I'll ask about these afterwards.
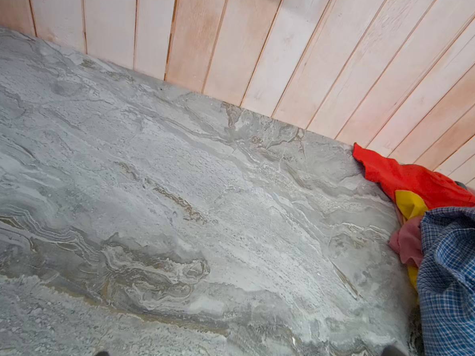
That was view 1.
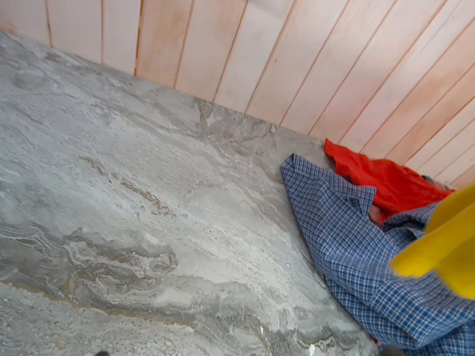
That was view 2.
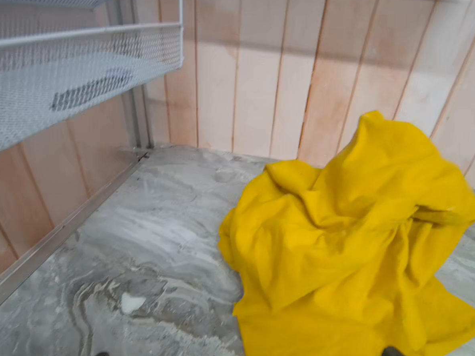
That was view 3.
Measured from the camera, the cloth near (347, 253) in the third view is 18.2 cm away.
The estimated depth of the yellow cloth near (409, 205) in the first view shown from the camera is 43.1 cm.
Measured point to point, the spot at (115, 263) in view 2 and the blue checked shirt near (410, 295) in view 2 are 28.8 cm apart.
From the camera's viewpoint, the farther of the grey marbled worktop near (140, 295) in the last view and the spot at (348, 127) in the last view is the spot at (348, 127) in the last view.
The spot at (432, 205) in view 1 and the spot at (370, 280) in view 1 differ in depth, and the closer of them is the spot at (370, 280) in view 1.
